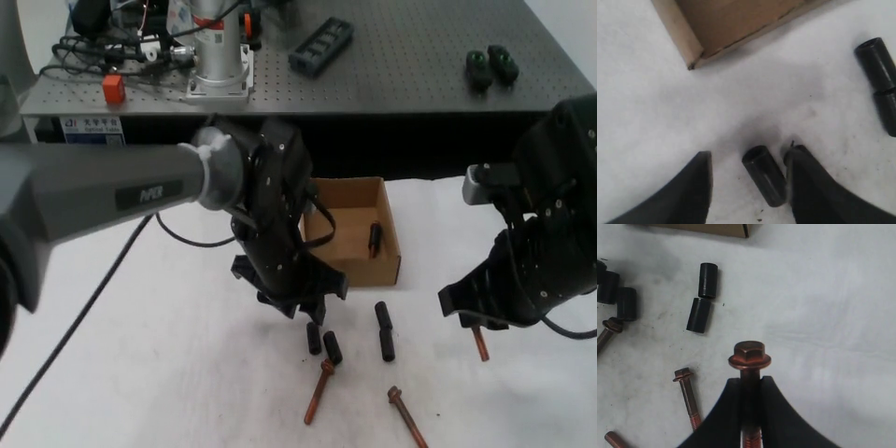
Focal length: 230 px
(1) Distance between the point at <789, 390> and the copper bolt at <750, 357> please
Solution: ~145 millimeters
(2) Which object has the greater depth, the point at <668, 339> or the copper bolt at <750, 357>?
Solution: The point at <668, 339>, it's more distant.
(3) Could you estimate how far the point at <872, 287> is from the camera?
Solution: The point at <872, 287> sits about 229 millimeters away.
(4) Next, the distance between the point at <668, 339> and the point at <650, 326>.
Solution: Approximately 24 millimeters.
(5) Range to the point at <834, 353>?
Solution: It's 228 millimeters away.
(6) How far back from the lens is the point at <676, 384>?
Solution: Its depth is about 239 millimeters.
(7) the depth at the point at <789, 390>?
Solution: About 228 millimeters from the camera.
